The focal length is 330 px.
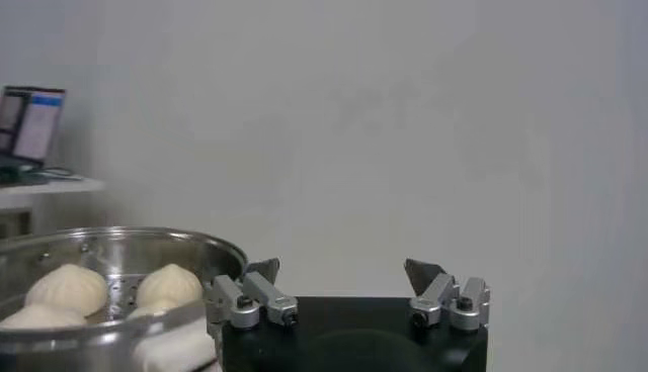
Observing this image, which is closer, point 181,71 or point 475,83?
point 475,83

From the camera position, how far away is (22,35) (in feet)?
4.060

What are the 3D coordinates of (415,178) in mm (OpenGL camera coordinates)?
(136, 14, -513)

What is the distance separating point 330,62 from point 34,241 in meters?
0.513

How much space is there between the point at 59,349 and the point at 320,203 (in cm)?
42.6

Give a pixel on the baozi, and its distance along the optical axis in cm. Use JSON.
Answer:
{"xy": [67, 287], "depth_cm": 37.6}

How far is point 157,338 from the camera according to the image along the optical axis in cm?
26.5

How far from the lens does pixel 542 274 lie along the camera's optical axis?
1.395ft

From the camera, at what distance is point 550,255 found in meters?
0.420

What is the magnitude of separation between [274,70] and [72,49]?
895mm

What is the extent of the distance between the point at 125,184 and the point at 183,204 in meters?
0.272

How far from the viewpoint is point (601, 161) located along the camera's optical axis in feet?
1.274

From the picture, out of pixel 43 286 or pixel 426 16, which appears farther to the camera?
pixel 426 16

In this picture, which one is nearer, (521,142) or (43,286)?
(43,286)

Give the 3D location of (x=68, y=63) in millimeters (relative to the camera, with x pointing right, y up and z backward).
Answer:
(-881, 422, -1115)

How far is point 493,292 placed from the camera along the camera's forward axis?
45.8 centimetres

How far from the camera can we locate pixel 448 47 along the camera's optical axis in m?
0.489

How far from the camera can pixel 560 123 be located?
1.343 feet
